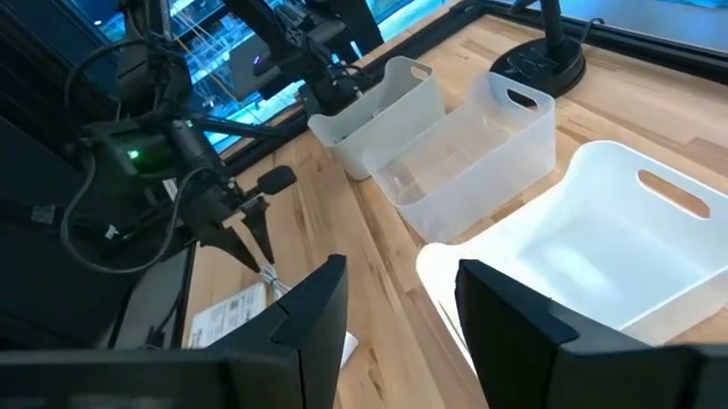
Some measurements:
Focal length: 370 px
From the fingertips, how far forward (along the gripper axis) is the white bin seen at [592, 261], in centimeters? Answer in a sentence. To be level with the white bin seen at [592, 261], the gripper must still advance 18.8 cm.
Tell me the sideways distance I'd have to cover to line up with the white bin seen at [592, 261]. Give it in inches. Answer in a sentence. Lining my fingers up with the white bin seen at [592, 261] takes a sideways move of 7.2 in right.
